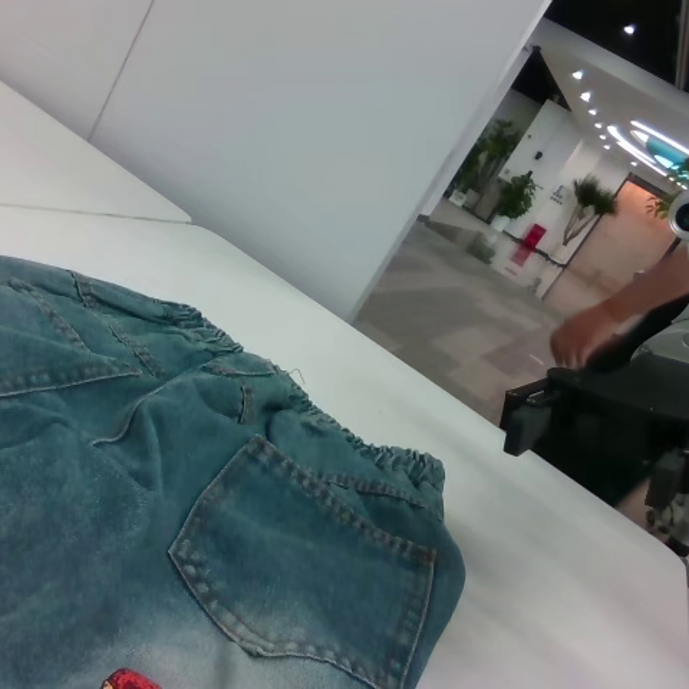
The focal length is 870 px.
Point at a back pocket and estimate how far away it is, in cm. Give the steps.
Location: (293, 574)
Edges: (195, 505), (413, 649)
Size in the image = sqrt((413 - 195)**2 + (649 - 505)**2) = 261 px
Physical size ~ 11.6 cm
Depth = focal length * physical size / size in the image = 870 * 11.6 / 261 = 38.7 cm
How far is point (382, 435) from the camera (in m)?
0.650
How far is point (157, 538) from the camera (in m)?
0.365
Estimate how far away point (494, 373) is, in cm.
394.0
